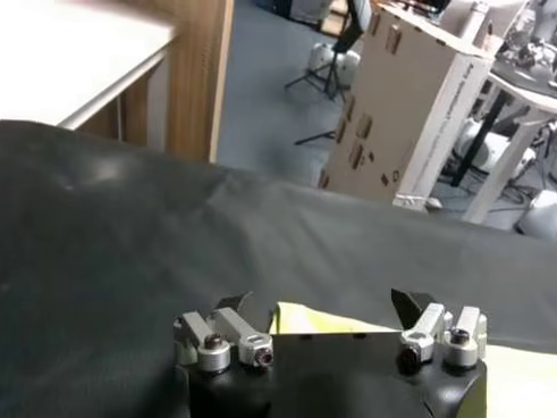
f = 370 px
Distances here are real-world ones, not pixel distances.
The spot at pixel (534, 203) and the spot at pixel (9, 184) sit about 2.33 m from each other.
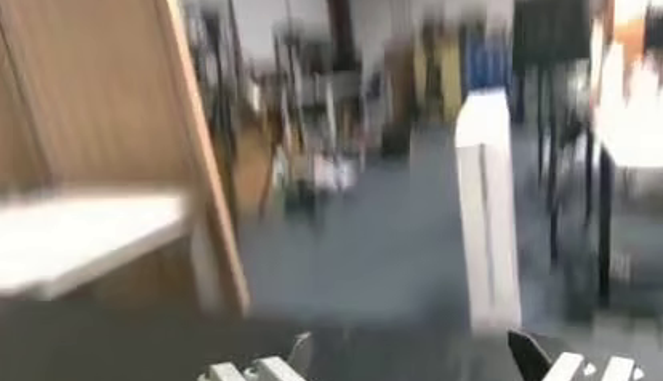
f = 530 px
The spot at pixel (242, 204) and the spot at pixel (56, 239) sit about 3.09 m from each other.
